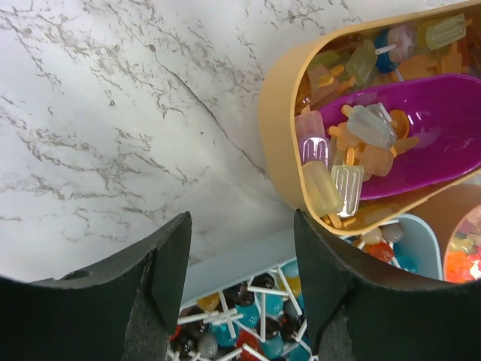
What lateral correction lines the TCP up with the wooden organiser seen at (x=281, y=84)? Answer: Right 0.018 m
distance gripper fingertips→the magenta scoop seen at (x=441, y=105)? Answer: 0.135 m
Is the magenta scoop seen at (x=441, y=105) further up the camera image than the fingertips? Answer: Yes
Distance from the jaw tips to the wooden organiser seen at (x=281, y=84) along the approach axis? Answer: 0.039 m
